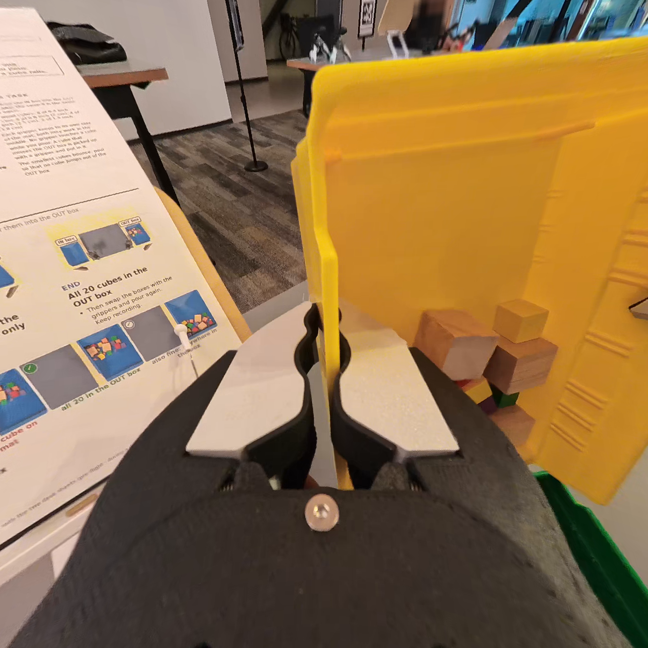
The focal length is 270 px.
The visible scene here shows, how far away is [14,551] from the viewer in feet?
0.584

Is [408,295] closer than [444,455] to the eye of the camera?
No

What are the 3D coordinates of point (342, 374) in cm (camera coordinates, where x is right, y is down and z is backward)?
(0.6, 1.7, -9.0)

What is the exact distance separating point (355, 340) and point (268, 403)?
3.9 centimetres

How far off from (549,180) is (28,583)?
0.611m

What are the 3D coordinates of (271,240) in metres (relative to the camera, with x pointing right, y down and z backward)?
(-0.382, -0.614, -1.990)

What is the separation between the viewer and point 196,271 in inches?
9.62

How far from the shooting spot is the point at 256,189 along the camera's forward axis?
2.543 meters

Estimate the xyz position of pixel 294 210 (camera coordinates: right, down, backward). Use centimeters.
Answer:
(-25.1, -95.3, -228.2)

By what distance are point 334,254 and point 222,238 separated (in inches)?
84.85

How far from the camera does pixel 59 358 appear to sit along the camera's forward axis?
0.654ft

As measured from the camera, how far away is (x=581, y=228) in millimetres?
177

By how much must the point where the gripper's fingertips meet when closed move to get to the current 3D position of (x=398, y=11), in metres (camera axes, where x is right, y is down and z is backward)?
(0.484, -2.025, -1.628)

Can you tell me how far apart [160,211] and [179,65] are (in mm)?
4574

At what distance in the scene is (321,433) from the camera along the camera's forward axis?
0.394 meters

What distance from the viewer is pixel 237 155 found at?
3.151 metres

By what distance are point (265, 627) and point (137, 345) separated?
23.5cm

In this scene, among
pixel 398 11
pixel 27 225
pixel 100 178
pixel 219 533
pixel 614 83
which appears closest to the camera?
pixel 219 533

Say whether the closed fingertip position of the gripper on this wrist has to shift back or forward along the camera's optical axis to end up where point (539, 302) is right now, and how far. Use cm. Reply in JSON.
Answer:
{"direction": "forward", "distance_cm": 6.4}

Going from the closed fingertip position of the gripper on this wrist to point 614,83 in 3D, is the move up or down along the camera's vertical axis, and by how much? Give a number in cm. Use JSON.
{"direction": "up", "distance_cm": 9.2}

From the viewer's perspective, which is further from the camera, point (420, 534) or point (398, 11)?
point (398, 11)

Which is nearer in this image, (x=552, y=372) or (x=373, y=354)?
(x=373, y=354)

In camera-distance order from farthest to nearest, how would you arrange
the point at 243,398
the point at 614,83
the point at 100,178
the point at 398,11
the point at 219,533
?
the point at 398,11, the point at 100,178, the point at 614,83, the point at 243,398, the point at 219,533

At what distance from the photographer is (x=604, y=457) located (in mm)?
191

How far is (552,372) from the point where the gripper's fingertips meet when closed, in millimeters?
195

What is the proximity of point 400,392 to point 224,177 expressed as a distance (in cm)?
322.3

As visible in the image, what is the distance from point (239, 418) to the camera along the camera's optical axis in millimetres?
70
